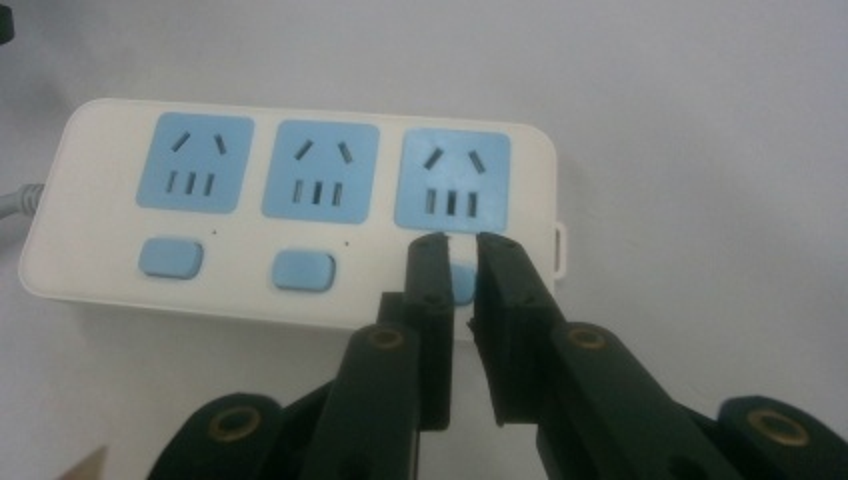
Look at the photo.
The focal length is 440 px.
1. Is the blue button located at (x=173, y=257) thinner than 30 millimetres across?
yes
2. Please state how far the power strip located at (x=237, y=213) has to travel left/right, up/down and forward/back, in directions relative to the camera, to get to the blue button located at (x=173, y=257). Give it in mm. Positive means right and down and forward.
-18, +14, -4
